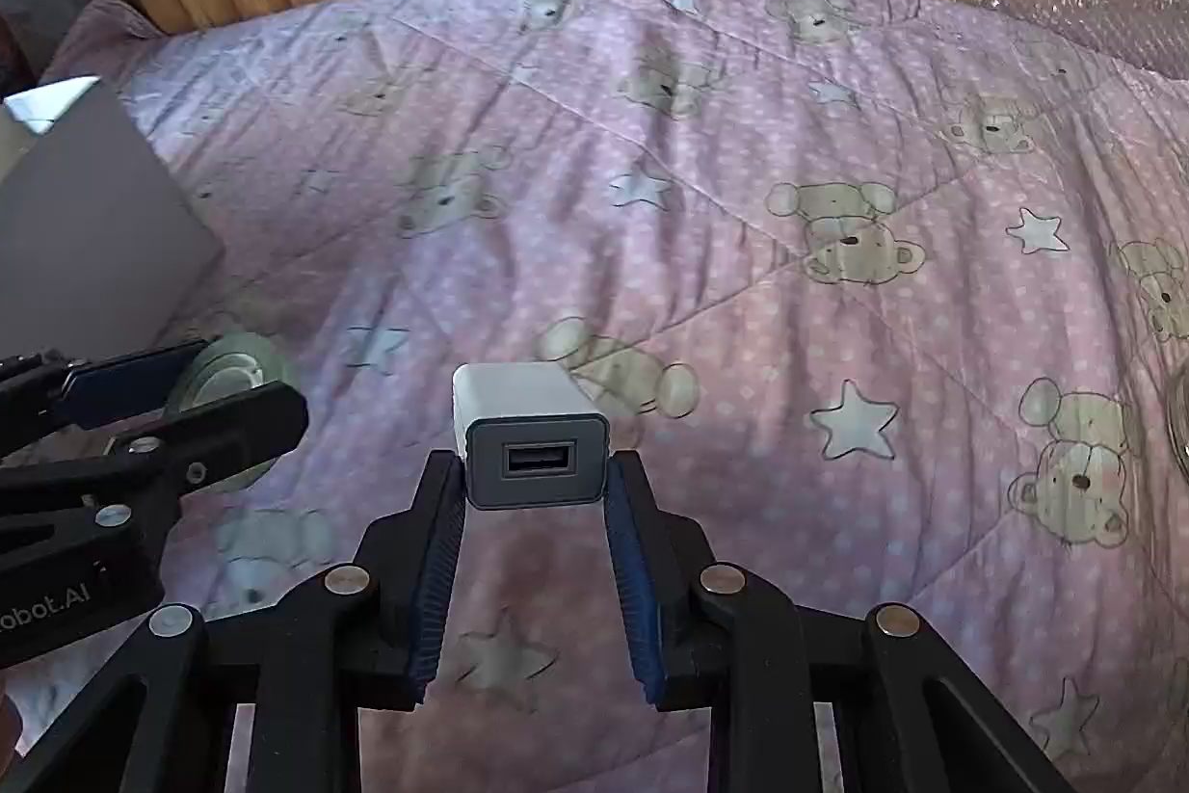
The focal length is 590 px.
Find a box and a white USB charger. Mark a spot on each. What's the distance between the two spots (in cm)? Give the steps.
Box: at (52, 232), depth ≈ 19.2 cm
White USB charger: at (529, 433), depth ≈ 11.3 cm
Gap across the image ≈ 21.4 cm
Depth gap = 19.2 − 11.3 = 7.9 cm
Distance = √(gap across the image² + depth gap²) = √(21.4² + 7.9²) = 22.8 cm
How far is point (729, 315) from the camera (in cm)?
19.8
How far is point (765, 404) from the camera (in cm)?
17.6
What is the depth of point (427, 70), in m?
0.352
